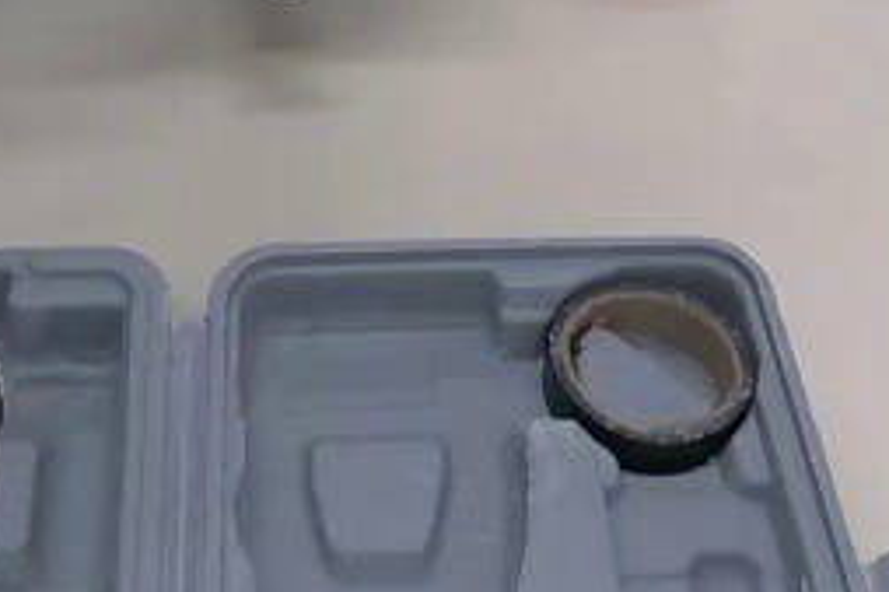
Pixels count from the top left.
What's the grasp width for the tape roll at pixel (642,320), in mm? A rough figure will do. Answer: 43 millimeters.
So how far away from us is the tape roll at pixel (642,320) in this picture, in mm? A rough figure will do. Answer: 296 millimeters.
